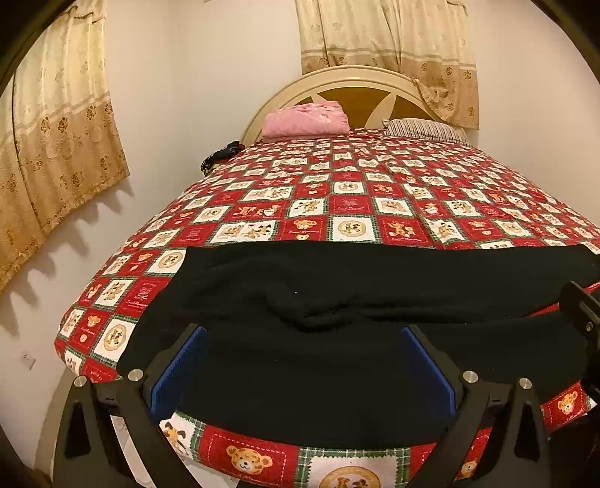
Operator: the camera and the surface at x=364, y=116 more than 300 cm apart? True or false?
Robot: False
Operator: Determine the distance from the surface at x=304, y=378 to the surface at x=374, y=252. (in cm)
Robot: They're about 21.7 cm apart.
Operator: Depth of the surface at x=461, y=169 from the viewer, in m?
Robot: The surface at x=461, y=169 sits about 0.672 m away.
